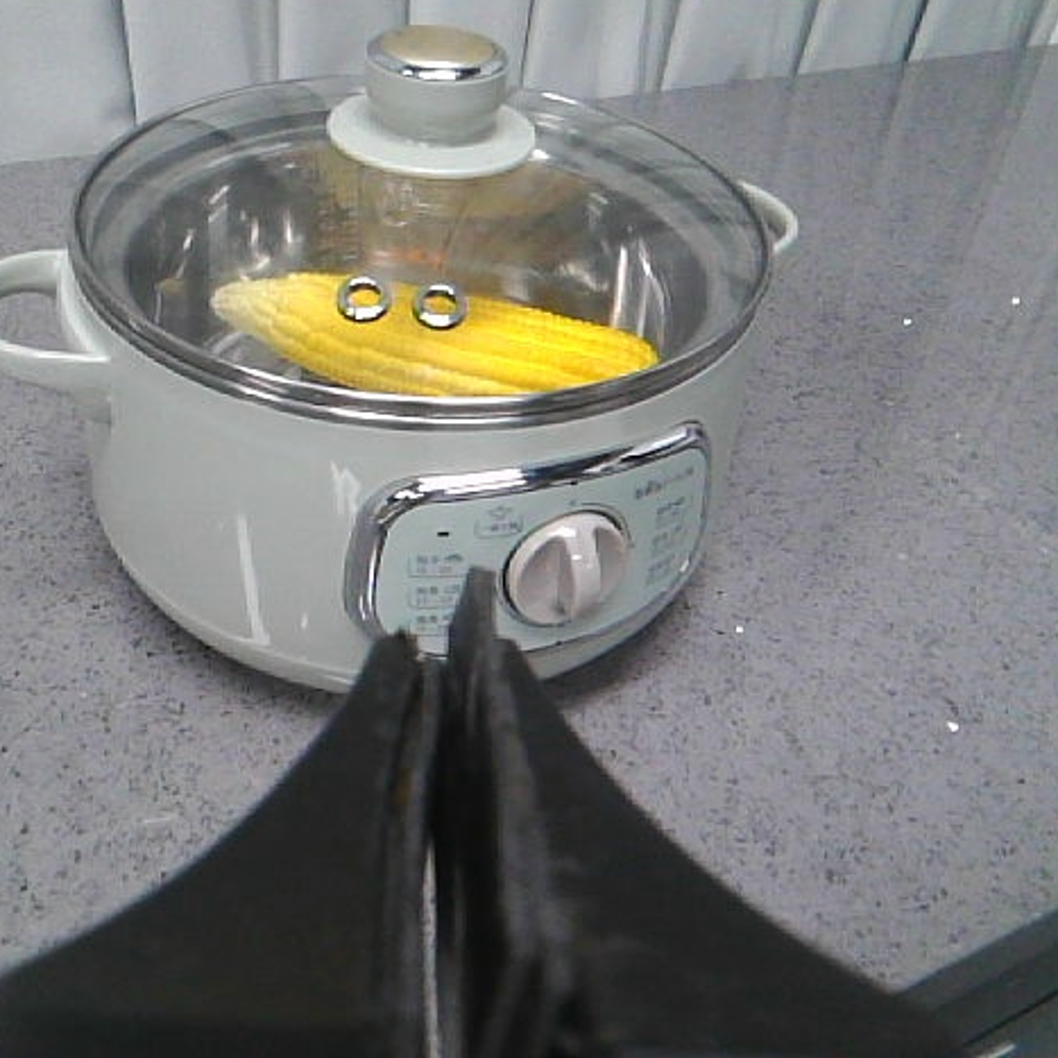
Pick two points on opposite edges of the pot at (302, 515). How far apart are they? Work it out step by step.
Physical size ≈ 23.7 cm
Opposite edges: (78, 195), (701, 534)
Size in pixels = √((701 - 78)² + (534 - 195)²) = 709 px
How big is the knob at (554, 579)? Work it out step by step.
Physical size ≈ 3.9 cm
Opposite edges: (519, 615), (612, 522)
Size in pixels = √((612 - 519)² + (615 - 522)²) = 132 px
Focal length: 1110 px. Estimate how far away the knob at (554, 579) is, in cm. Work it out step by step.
Distance = focal length · physical size / size in pixels = 1110 · 3.9 / 132 = 32.8 cm
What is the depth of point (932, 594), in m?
0.454
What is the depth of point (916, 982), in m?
0.326
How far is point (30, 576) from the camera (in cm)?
42.9
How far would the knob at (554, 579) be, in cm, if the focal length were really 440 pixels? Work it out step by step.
Distance = focal length · physical size / size in pixels = 440 · 3.9 / 132 = 13.0 cm
